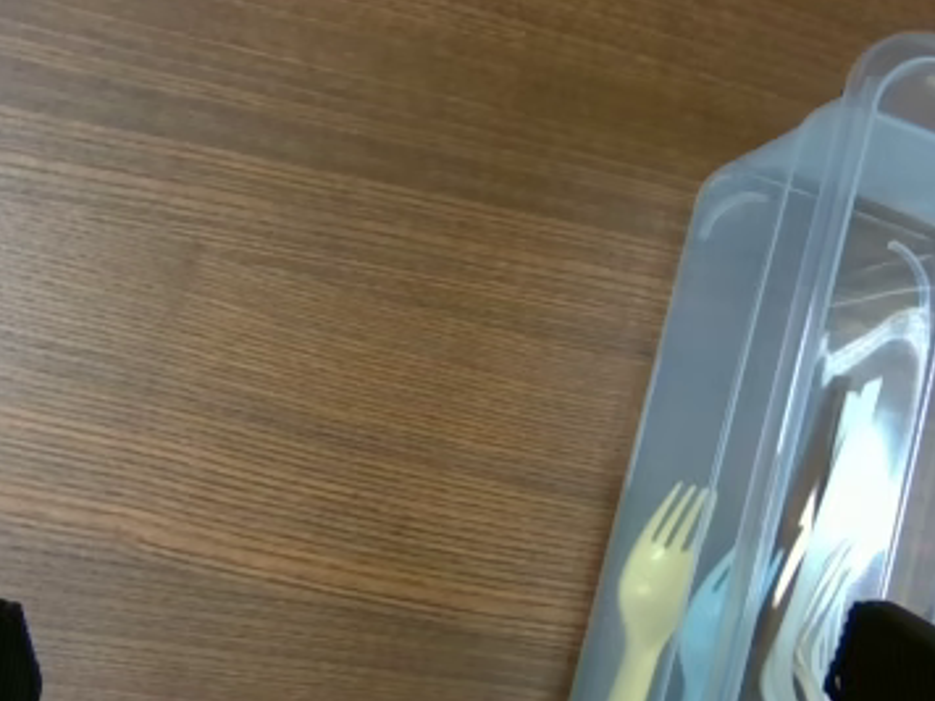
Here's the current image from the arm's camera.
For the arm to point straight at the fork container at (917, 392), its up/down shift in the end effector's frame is 89 mm down.
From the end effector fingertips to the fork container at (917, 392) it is 295 mm.
